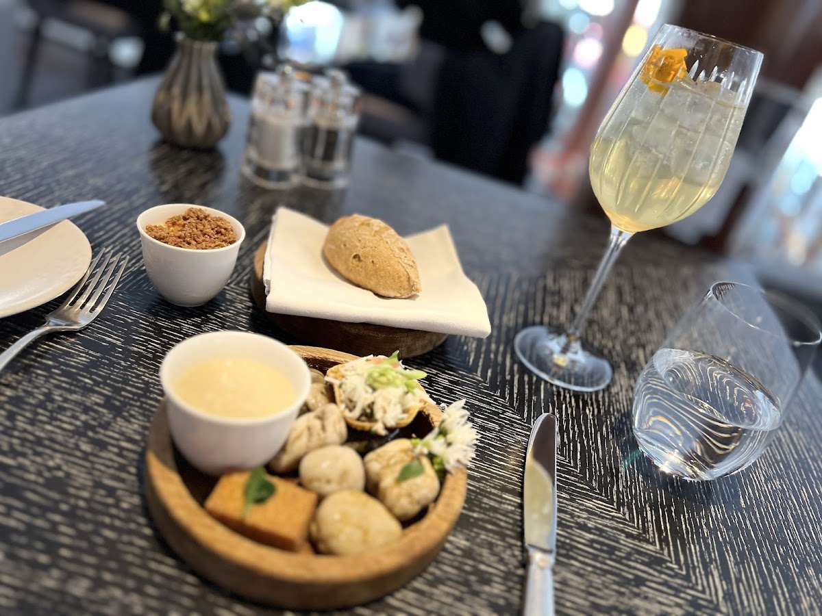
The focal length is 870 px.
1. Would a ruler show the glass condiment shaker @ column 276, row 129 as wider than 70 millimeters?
no
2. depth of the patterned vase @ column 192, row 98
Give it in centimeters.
I'd say 75.7 centimeters.
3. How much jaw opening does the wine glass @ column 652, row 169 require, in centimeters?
About 7.7 centimeters.
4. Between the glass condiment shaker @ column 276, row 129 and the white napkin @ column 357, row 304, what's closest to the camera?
It's the white napkin.
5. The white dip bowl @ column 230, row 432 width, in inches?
Best guess: 2.7 inches.
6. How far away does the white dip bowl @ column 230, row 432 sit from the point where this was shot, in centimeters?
Roughly 38.4 centimeters from the viewpoint.
